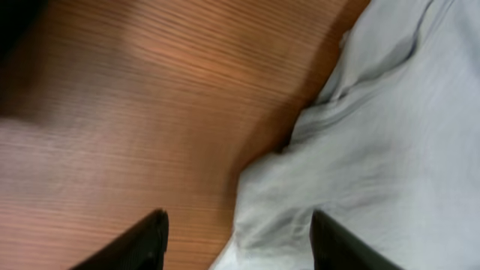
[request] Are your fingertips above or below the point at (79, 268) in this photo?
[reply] above
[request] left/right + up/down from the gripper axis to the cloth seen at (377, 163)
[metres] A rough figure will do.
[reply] 0.12 m to the right, 0.04 m down
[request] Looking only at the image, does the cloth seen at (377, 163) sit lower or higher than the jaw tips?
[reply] higher
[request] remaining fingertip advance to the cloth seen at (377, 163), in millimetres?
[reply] 102 mm
